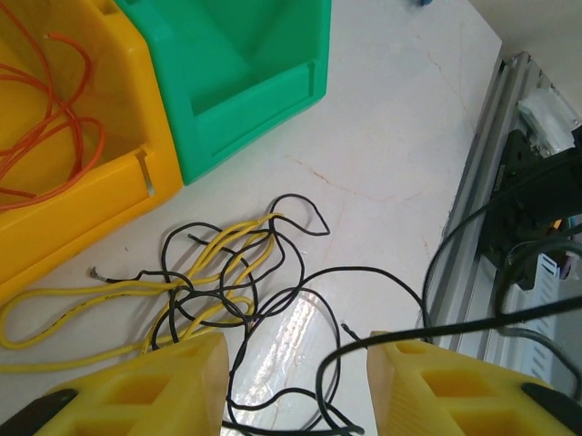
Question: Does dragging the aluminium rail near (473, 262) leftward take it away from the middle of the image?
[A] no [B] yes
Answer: [A]

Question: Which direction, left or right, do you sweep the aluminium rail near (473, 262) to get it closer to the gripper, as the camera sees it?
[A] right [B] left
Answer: [B]

